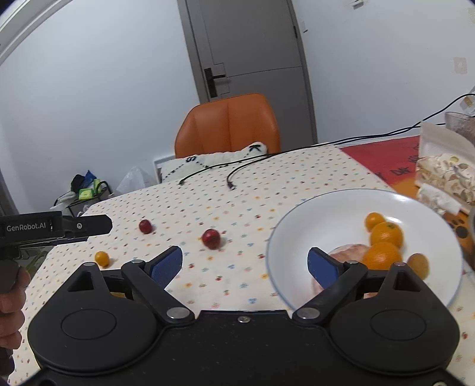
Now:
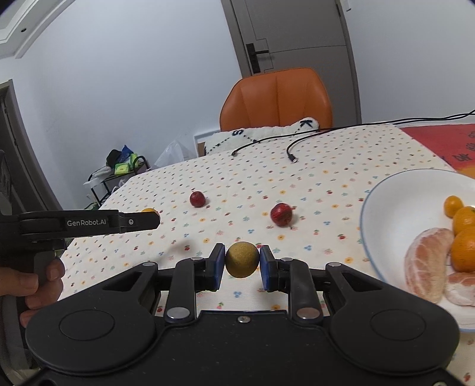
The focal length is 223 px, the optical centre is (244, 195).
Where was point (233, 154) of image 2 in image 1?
[180, 183]
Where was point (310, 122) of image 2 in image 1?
[259, 147]
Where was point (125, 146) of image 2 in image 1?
[89, 171]
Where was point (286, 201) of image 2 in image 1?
[218, 226]
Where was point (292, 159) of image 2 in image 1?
[231, 186]
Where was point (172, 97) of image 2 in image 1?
[132, 123]
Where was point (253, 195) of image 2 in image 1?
[192, 221]
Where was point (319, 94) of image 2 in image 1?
[267, 119]
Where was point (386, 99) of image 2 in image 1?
[340, 117]
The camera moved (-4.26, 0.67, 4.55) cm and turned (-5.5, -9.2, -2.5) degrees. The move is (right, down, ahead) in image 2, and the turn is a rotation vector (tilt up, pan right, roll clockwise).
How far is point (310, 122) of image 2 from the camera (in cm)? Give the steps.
Same point in image 1: (259, 147)
Lens distortion: too large to triangulate
Depth by eye ≈ 74.0 cm
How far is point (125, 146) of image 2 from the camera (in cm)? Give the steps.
Same point in image 1: (89, 171)
Lens distortion: too large to triangulate
Depth by eye ≈ 175.3 cm
